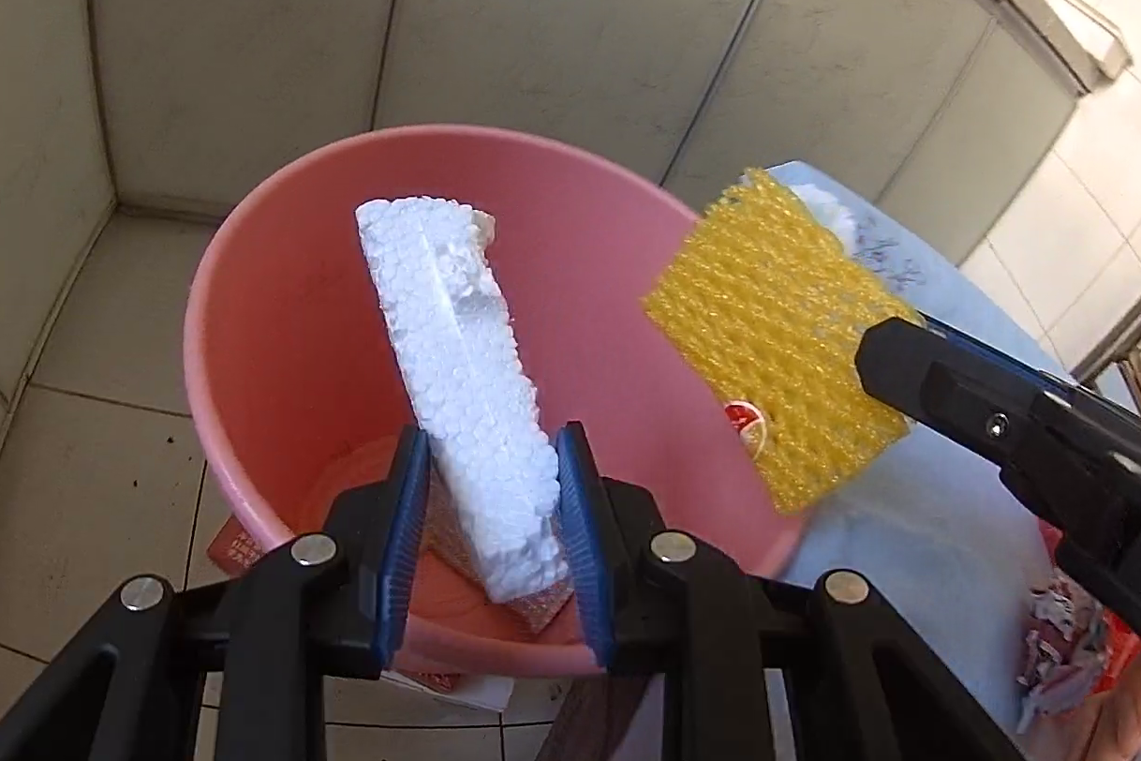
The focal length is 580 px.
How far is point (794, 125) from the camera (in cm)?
69.9
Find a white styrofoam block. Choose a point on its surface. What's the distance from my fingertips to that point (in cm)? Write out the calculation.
Where the fingertips would meet: at (493, 448), depth ≈ 13.1 cm
White styrofoam block: at (470, 395), depth ≈ 12.5 cm
Forward = object depth - fingertip depth = 12.5 - 13.1 = -0.6 cm
Right of the fingertips ≈ -0.5 cm
Down from the fingertips ≈ -1.4 cm
Total distance = sqrt(forward^2 + right^2 + down^2) = sqrt((-0.6)^2 + (-0.5)^2 + (-1.4)^2) = 1.6 cm
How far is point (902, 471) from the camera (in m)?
0.200
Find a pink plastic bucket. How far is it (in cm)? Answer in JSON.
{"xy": [293, 381], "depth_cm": 24.7}
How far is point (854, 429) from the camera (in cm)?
11.8
